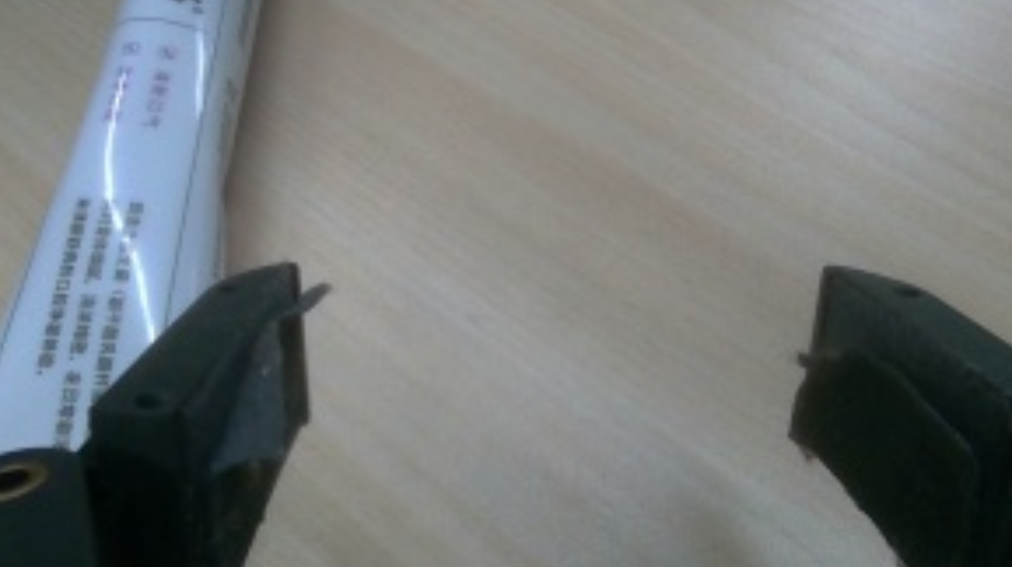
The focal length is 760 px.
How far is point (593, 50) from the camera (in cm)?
18.8
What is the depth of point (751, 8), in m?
0.195
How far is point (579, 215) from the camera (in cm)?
16.3
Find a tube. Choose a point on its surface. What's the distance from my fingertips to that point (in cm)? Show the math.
Where the fingertips would meet: pixel (545, 303), depth ≈ 11.2 cm
Tube: pixel (127, 250), depth ≈ 13.2 cm
Forward = object depth - fingertip depth = 13.2 - 11.2 = 2.0 cm
Right of the fingertips ≈ -7.1 cm
Down from the fingertips ≈ -0.8 cm
Straight-line distance = √(forward² + right² + down²) = √(2.0² + (-7.1)² + (-0.8)²) = 7.4 cm
